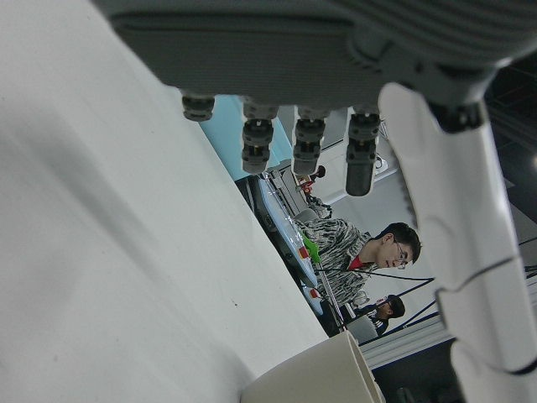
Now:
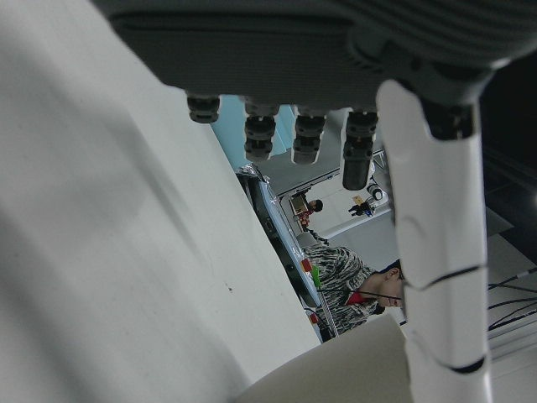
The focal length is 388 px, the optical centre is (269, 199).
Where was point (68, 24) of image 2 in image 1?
[109, 138]
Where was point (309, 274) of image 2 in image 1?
[306, 259]
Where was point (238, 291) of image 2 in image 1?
[243, 304]
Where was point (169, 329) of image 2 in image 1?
[197, 354]
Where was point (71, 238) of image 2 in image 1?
[138, 315]
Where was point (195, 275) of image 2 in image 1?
[210, 305]
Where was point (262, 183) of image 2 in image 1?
[261, 181]
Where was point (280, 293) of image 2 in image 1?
[279, 287]
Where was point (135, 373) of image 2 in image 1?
[181, 389]
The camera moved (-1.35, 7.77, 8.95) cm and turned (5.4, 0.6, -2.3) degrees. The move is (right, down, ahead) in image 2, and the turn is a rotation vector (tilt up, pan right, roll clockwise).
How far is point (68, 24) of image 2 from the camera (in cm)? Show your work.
Same point in image 1: (109, 138)
Lens distortion: small
Without the rotation = (109, 138) rotated by (-5.4, -0.6, 2.3) degrees = (108, 168)
Disparity in y = 168 - 24 = 144 px
Pixels from centre = 168 - 199 = -31 px
Depth = (focal length * move down - pixels from centre * move ahead) / disparity = (388 * 7.77 - (-31) * 8.95) / 144 = (3014.76 - (-277.45)) / 144 = 3292.21 / 144 = 22.9 cm
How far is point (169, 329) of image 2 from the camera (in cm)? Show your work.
Same point in image 1: (197, 354)
Lens distortion: small
Without the rotation = (197, 354) rotated by (-5.4, -0.6, 2.3) degrees = (182, 395)
Disparity in y = 395 - 329 = 66 px
Pixels from centre = 395 - 199 = 196 px
Depth = (focal length * move down - pixels from centre * move ahead) / disparity = (388 * 7.77 - 196 * 8.95) / 66 = (3014.76 - 1754.2) / 66 = 1260.56 / 66 = 19.1 cm
